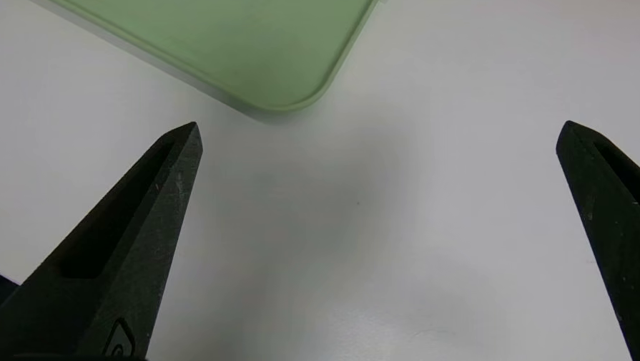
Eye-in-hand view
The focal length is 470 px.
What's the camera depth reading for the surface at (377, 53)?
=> 29.4cm
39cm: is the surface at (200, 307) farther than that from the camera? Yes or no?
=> No
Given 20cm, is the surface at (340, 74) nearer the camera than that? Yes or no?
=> No
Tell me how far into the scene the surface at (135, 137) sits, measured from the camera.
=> 27.2cm
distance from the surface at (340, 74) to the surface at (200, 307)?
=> 15.9cm
